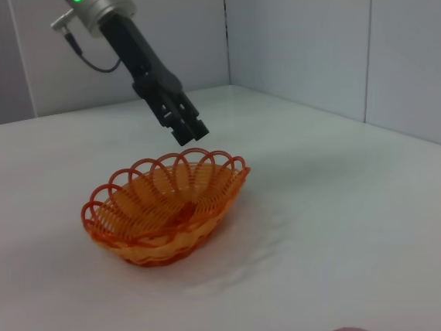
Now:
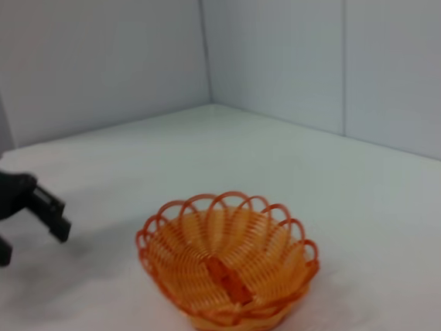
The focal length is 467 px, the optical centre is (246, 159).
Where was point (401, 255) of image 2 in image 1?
[420, 238]
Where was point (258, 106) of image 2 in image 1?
[277, 89]
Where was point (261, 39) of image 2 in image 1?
[286, 22]
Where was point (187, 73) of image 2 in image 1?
[208, 53]
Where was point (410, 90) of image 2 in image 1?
[435, 78]
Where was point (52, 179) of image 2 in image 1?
[72, 147]
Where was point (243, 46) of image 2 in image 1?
[266, 27]
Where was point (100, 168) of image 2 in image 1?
[120, 139]
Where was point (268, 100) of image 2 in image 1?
[288, 84]
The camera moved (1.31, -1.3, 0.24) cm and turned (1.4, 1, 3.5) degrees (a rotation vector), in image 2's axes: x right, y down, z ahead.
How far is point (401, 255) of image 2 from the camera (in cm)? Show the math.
In image 1: (420, 238)
Lens distortion: small
Corrected for the turn = (420, 238) rotated by (-1.4, -1, -3.5) degrees = (416, 239)
Disparity in y = 239 - 255 = -16 px
Pixels from centre = 239 - 159 = 80 px
Depth = (focal length × move down - pixels from centre × move ahead) / disparity = (467 × (-1.3) - 80 × 0.24) / (-16) = (-607.1 - 19.2) / (-16) = -626.3 / (-16) = 39.1 cm
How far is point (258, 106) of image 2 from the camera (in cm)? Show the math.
In image 1: (277, 89)
Lens distortion: small
Corrected for the turn = (277, 89) rotated by (-1.4, -1, -3.5) degrees = (265, 99)
Disparity in x = 265 - 258 = 7 px, too small to triangulate
Estimated depth ≈ 88.4 cm
